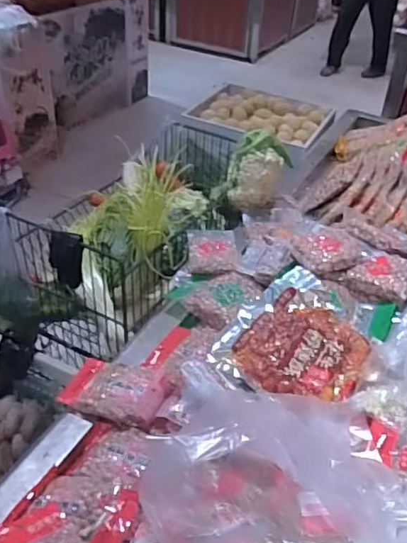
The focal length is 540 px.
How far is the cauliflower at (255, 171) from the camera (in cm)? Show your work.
Opposite edges: (274, 136), (235, 210)
Real size ≈ 19.1 cm
Apparent size = √((274 − 235)² + (210 − 136)²) = 84 px
Depth = focal length × real size / apparent size = 540 × 19.1 / 84 = 122.8 cm
